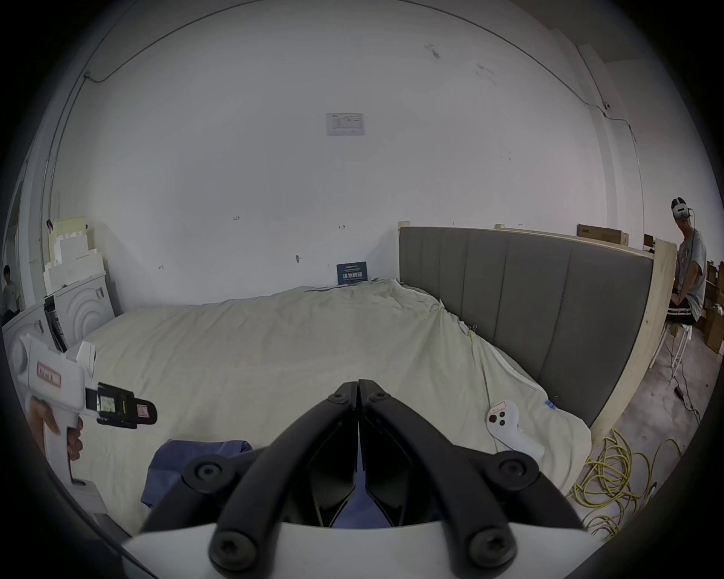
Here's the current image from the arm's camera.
- Compare the depth of the point at (451,221) and the point at (321,117); which is closer to the camera?
- That would be the point at (321,117).
- Range to the point at (285,162)? [centimeters]
- Maybe 102.0 centimeters.
- What's the range from the camera to the point at (308,287)? [centimeters]
- About 120.6 centimeters.
- Work out how far the point at (281,303) is from the camera's viewpoint. [centimeters]
- It's roughly 96.3 centimeters from the lens.
- The point at (308,287) and the point at (451,221): distance? [centimeters]
- They're about 101.4 centimeters apart.
